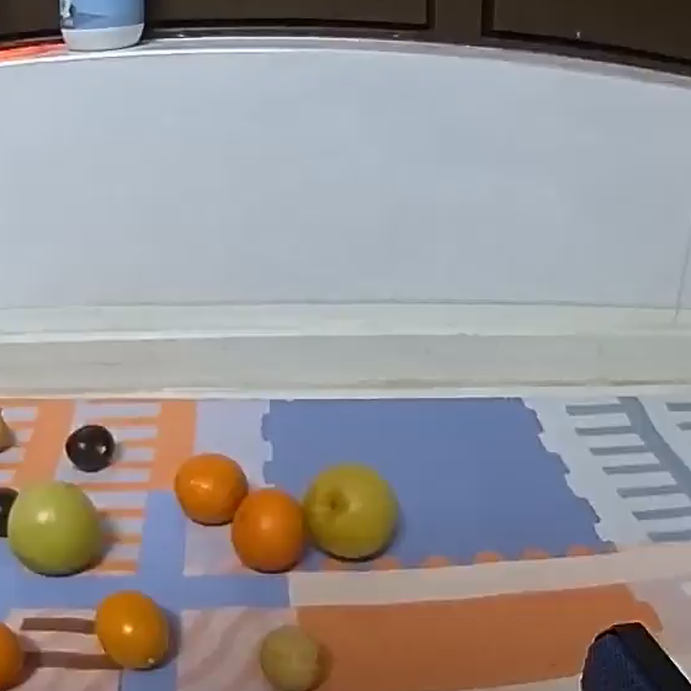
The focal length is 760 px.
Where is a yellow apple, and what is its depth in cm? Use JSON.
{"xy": [350, 513], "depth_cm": 37.1}
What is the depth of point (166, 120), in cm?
48.1
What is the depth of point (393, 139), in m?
0.494
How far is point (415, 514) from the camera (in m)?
0.425
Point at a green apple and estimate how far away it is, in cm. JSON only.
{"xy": [54, 529], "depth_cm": 36.1}
